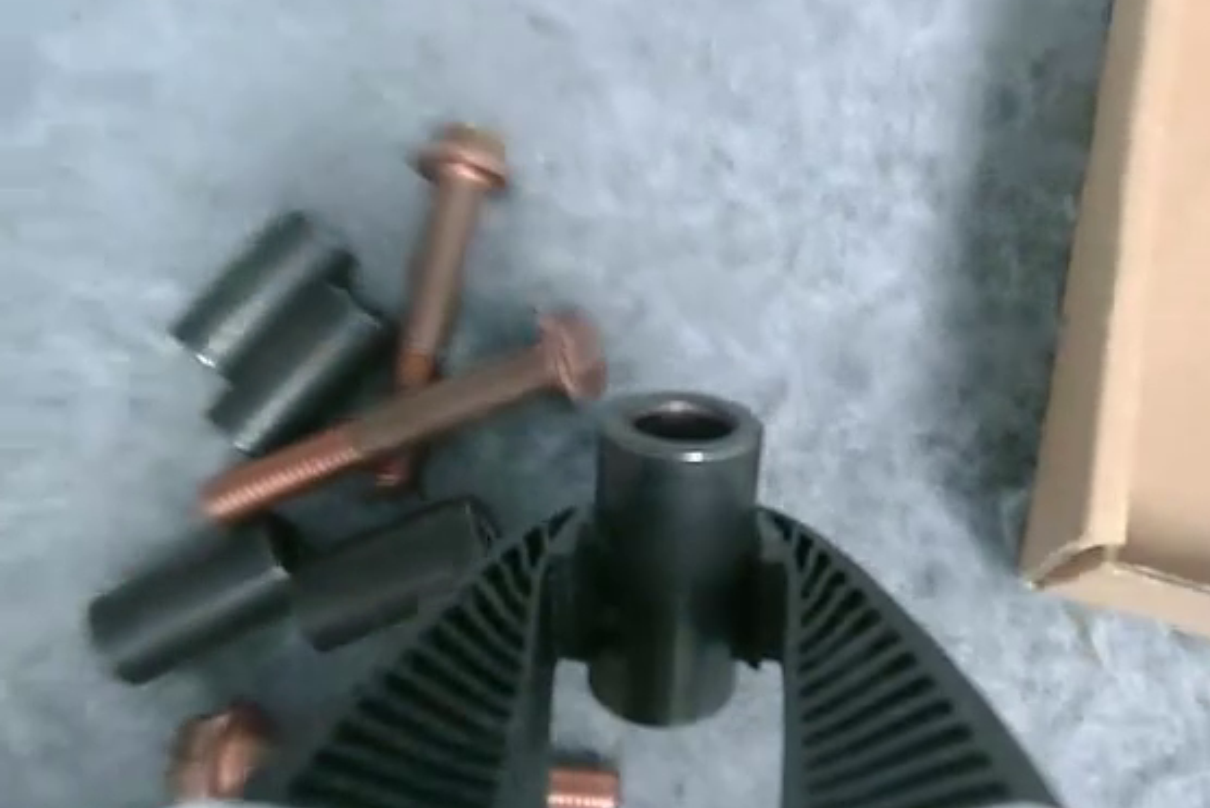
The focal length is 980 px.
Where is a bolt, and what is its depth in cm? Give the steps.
Position in the image: (562, 360)
Edges: (208, 481), (598, 346)
Span in pixels = √((598 − 208)² + (481 − 346)²) = 413 px
Real span ≈ 7.2 cm
Depth = focal length × real span / span in pixels = 980 × 7.2 / 413 = 17.1 cm
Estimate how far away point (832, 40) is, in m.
0.22
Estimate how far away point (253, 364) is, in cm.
18.3
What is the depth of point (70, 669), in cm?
18.0
